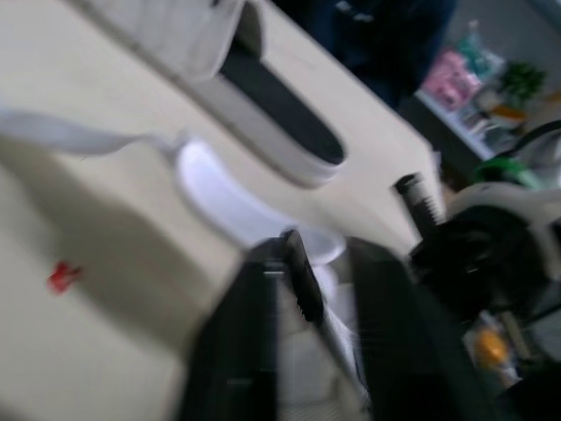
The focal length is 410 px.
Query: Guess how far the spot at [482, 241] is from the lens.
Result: 19.9 cm
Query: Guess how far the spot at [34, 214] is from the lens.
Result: 15.0 cm
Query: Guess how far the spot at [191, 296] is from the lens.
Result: 17.0 cm
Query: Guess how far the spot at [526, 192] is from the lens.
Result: 20.4 cm
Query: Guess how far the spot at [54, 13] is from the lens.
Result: 24.9 cm
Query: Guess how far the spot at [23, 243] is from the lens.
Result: 14.1 cm
